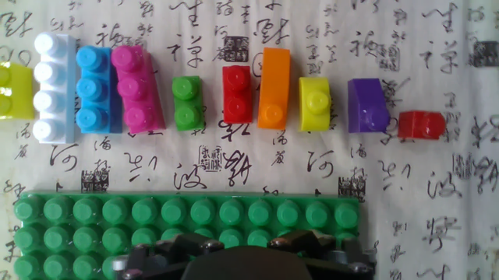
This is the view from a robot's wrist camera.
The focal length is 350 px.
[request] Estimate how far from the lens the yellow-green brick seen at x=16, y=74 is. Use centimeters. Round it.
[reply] around 38 cm
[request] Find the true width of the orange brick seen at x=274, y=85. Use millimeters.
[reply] around 31 mm
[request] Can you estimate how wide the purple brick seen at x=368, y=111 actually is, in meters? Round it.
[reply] around 0.04 m
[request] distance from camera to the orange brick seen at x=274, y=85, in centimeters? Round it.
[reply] around 38 cm
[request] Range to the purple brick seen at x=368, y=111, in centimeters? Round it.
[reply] around 37 cm
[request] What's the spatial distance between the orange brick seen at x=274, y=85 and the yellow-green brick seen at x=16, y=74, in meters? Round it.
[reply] around 0.28 m
